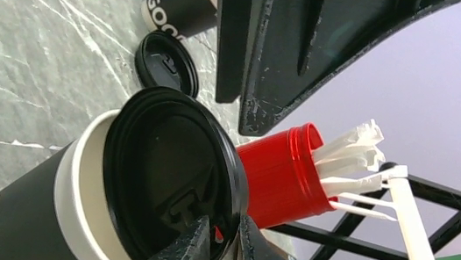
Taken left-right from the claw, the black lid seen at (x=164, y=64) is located 84 mm left.
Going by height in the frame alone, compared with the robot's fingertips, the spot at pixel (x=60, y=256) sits lower.
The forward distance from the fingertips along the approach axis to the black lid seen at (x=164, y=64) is 293 mm.
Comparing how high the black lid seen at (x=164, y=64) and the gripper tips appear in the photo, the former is higher.
